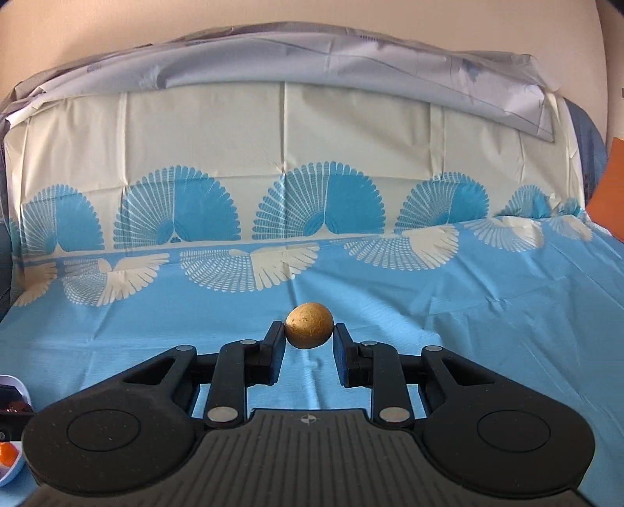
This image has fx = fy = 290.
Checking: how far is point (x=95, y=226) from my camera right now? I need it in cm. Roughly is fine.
I'd say 49 centimetres.
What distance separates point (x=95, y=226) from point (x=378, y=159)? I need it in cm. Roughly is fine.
It comes to 61 centimetres.
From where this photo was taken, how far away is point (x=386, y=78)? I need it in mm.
Around 492 millimetres.
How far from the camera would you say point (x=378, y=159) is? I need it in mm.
I'd estimate 558 millimetres.
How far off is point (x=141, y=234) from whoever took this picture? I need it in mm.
523 millimetres.
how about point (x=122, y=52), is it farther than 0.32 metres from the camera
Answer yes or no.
yes
